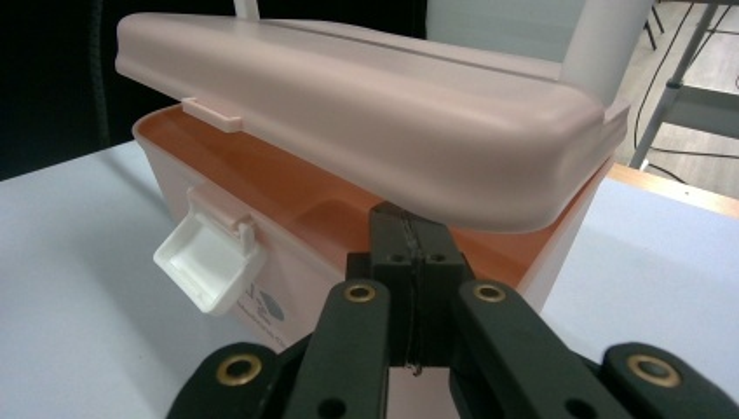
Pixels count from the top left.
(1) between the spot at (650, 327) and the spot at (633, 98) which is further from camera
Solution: spot at (633, 98)
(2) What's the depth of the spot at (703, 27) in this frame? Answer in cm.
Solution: 119.1
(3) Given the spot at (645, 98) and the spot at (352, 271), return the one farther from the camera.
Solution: spot at (645, 98)
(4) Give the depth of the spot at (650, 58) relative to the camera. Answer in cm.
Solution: 273.3
